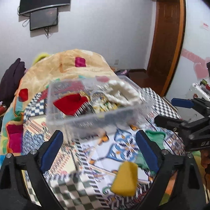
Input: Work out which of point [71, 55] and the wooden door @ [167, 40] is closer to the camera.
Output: Point [71, 55]
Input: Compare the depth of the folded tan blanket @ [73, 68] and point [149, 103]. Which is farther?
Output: The folded tan blanket @ [73, 68]
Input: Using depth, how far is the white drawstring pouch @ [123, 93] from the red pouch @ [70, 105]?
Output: 12.5 centimeters
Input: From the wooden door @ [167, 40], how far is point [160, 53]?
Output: 35.6 centimeters
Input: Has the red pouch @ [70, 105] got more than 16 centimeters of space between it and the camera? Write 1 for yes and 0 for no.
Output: 1
